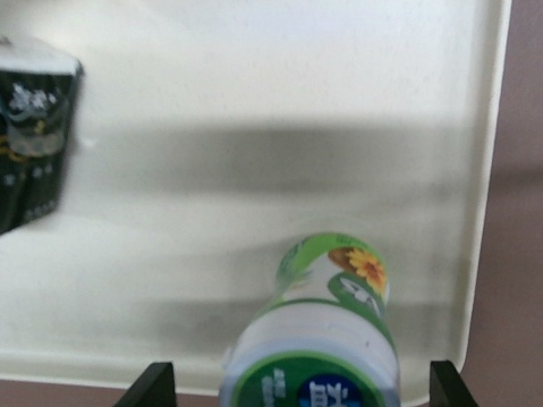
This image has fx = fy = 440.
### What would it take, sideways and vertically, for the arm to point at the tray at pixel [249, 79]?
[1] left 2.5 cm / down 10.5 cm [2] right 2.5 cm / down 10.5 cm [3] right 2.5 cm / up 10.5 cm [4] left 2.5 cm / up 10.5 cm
[4] left 2.5 cm / up 10.5 cm

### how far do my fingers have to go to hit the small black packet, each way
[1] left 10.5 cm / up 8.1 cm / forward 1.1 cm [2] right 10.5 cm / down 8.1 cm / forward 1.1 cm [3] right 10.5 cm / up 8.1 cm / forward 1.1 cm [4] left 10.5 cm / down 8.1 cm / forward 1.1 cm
[1] left 10.5 cm / up 8.1 cm / forward 1.1 cm

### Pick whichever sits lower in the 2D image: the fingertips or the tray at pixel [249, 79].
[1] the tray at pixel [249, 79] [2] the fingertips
[2] the fingertips

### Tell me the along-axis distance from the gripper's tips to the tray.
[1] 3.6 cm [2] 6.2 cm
[1] 3.6 cm

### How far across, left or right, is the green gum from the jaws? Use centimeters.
Right 0.4 cm.

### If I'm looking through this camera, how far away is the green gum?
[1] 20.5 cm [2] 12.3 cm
[2] 12.3 cm

